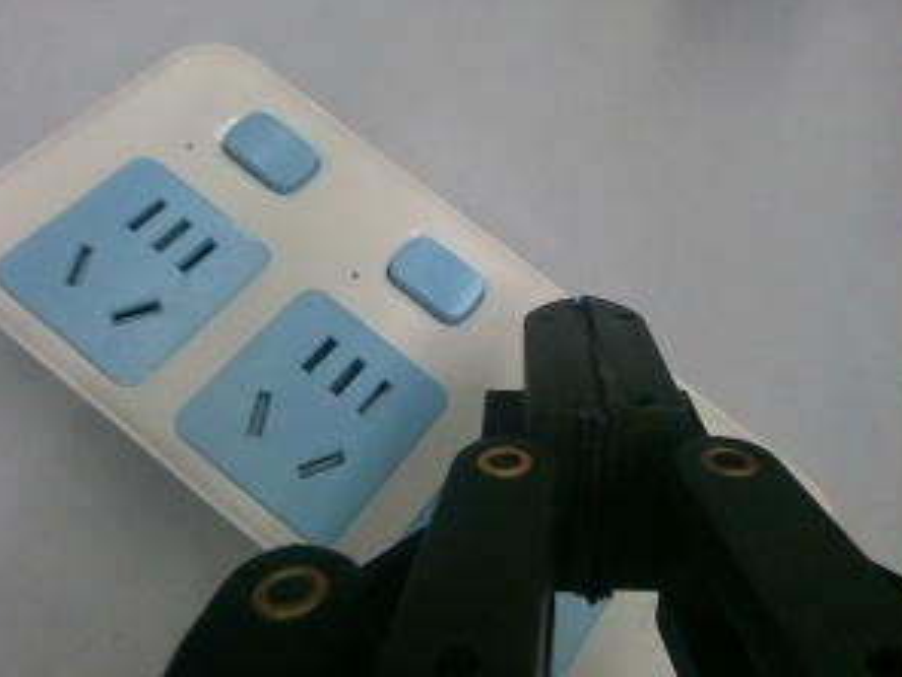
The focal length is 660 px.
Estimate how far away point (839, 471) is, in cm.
16.4
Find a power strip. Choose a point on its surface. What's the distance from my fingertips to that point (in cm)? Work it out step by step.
Where the fingertips would meet: at (574, 355), depth ≈ 11.4 cm
Power strip: at (251, 288), depth ≈ 12.0 cm
Ahead = object depth - fingertip depth = 12.0 - 11.4 = 0.6 cm
Right of the fingertips ≈ -5.8 cm
Down from the fingertips ≈ -1.2 cm
Total distance = √(ahead² + right² + down²) = √(0.6² + (-5.8)² + (-1.2)²) = 6.0 cm
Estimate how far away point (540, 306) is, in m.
0.130
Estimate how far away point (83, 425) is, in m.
0.134
